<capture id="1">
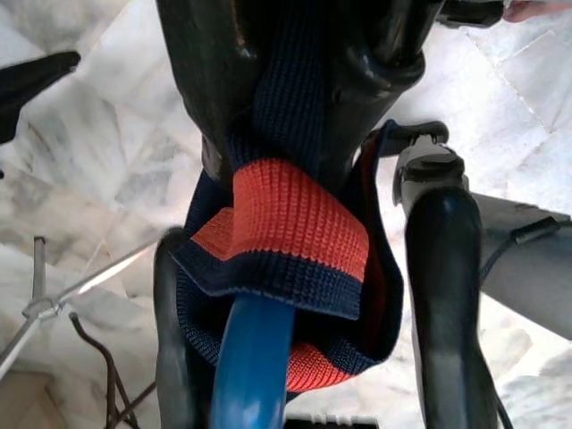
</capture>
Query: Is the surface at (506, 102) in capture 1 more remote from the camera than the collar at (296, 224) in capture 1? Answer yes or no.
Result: Yes
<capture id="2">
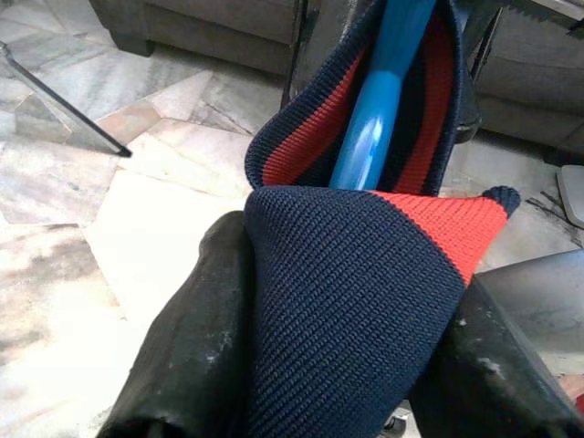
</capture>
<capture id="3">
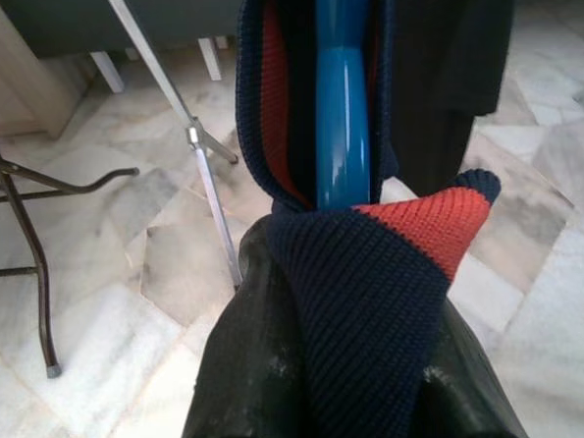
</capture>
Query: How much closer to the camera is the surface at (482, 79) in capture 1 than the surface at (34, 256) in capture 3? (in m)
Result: 0.126 meters
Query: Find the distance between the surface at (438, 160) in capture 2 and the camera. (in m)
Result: Around 0.087 meters
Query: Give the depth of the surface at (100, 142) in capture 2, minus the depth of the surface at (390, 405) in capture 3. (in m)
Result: 0.976 meters
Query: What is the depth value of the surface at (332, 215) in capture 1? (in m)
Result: Around 0.058 meters
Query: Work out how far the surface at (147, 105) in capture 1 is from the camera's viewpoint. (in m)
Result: Around 0.807 meters
